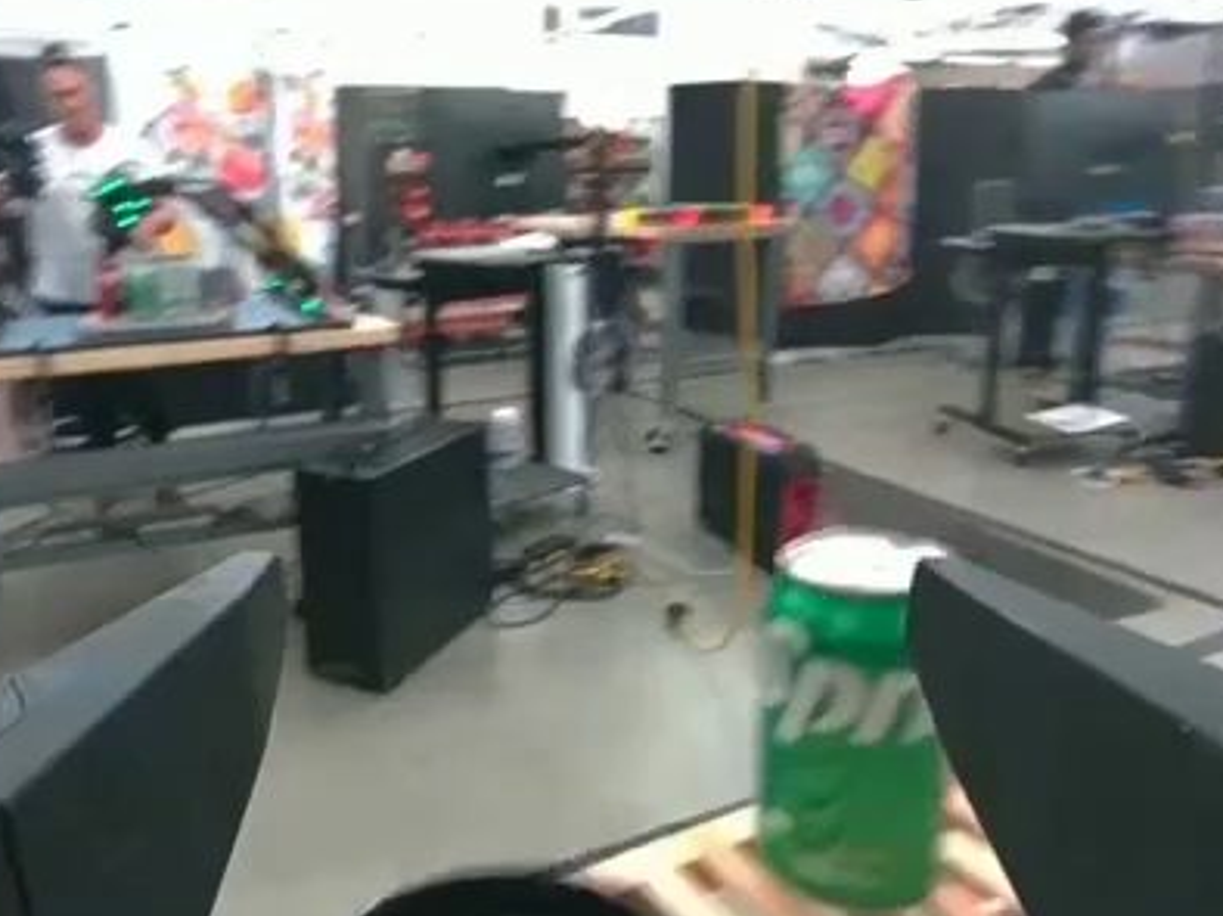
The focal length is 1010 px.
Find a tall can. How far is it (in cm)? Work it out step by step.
Pixel: (848, 818)
Endpoints: (848, 905), (855, 529)
Apparent size = √((855 - 848)² + (905 - 529)²) = 376 px
True size ≈ 12.7 cm
Distance from the camera = focal length × true size / apparent size = 1010 × 12.7 / 376 = 34.1 cm
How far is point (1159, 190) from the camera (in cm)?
411.9
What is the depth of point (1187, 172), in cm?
412.7
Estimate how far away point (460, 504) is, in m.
2.743
